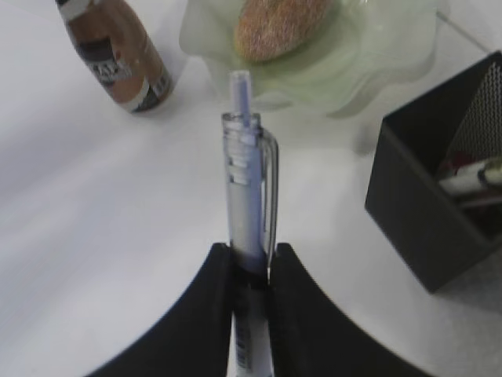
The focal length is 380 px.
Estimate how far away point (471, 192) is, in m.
0.212
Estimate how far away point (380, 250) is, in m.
0.271
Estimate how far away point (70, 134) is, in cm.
37.8
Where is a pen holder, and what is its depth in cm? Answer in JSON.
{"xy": [440, 243], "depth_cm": 19.9}
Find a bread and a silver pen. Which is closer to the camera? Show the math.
Bread: at (272, 27), depth ~ 31.9 cm
Silver pen: at (249, 147), depth ~ 10.5 cm
Comparison: 10.5 < 31.9
Closer to the camera: silver pen
